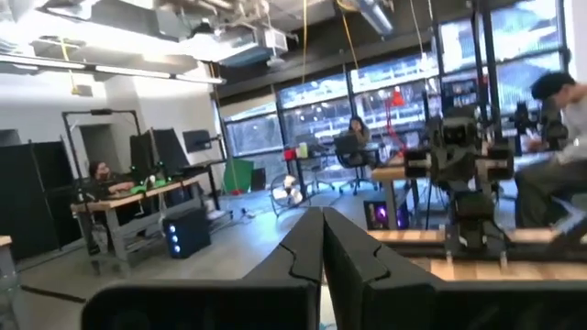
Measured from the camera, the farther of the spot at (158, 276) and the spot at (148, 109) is the spot at (148, 109).
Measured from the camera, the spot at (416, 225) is 2.7 m away.
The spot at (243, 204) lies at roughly 5.0 m from the camera.
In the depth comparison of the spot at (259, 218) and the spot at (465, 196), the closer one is the spot at (465, 196).
